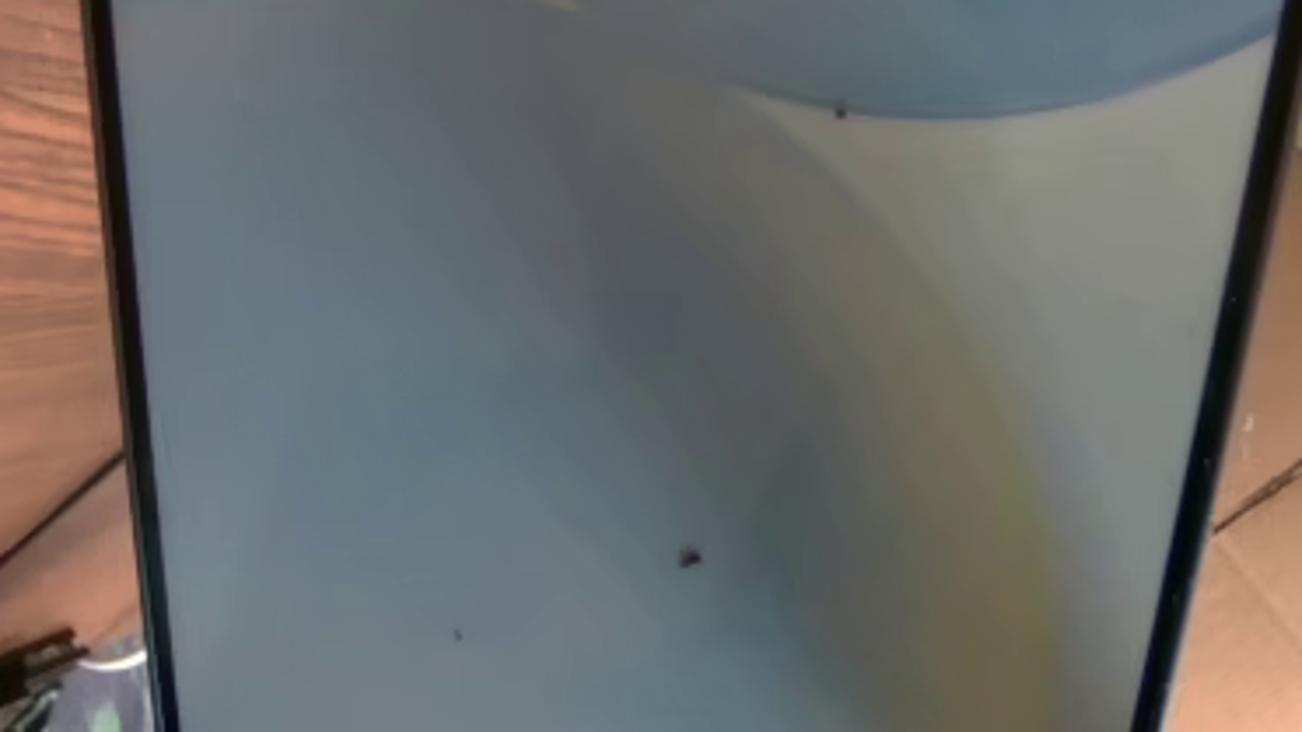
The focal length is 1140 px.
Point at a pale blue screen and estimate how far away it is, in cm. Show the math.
Pixel: (656, 474)
Endpoints: (138, 472), (1216, 472)
Apparent size = 1216 - 138 = 1078 px
Real size ≈ 7.3 cm
Depth = focal length · real size / apparent size = 1140 · 7.3 / 1078 = 7.7 cm
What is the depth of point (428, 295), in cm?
7.4
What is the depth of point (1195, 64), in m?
0.068
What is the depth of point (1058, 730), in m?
0.082
